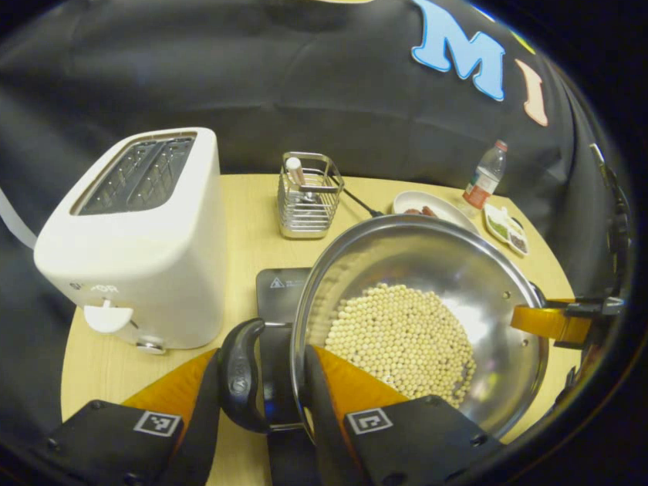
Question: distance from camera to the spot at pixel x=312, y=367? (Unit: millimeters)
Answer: 116 mm

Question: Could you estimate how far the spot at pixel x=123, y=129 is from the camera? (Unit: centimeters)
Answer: 26.9 cm

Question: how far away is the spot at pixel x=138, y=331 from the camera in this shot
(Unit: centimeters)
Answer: 13.5 cm

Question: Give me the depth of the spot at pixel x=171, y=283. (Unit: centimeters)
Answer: 11.0 cm

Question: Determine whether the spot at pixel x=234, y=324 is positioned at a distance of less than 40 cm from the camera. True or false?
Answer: true

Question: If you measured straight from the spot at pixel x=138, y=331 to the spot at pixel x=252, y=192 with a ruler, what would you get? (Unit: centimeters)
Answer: 33.4 cm

